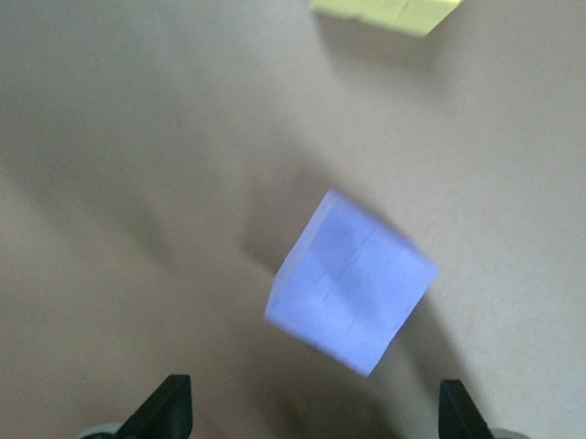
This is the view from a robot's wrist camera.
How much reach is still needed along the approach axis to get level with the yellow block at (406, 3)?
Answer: 1.3 inches.
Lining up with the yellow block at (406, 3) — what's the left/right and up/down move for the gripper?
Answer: 1.5 inches to the right / 6.5 inches up.
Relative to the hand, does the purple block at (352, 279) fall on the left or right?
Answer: Right.
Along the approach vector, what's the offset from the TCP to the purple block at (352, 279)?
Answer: 1.2 inches.
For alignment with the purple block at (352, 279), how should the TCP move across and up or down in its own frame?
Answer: 0.6 inches to the right / 1.7 inches up.
